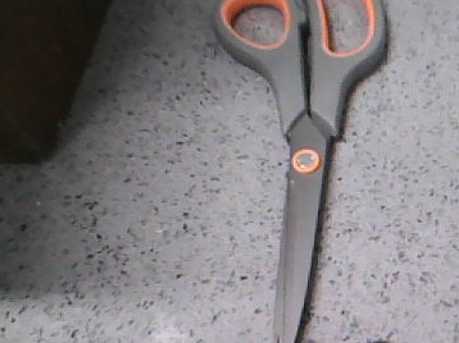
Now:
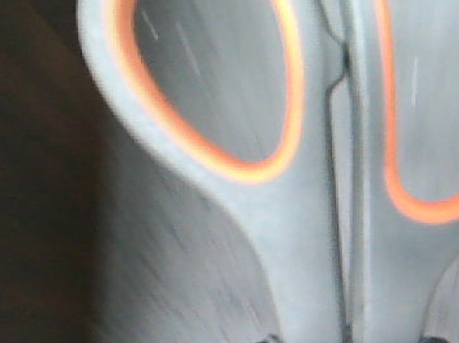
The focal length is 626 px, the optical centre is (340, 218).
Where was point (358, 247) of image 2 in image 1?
moved
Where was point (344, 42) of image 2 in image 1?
moved
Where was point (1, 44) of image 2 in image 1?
out of view
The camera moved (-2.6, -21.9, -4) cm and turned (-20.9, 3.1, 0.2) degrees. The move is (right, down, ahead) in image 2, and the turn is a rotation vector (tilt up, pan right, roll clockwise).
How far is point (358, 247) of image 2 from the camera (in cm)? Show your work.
In image 1: it moved, so can't triangulate
Depth ≈ 10.6 cm
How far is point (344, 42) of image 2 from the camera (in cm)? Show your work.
In image 1: it moved, so can't triangulate
Depth ≈ 9.9 cm
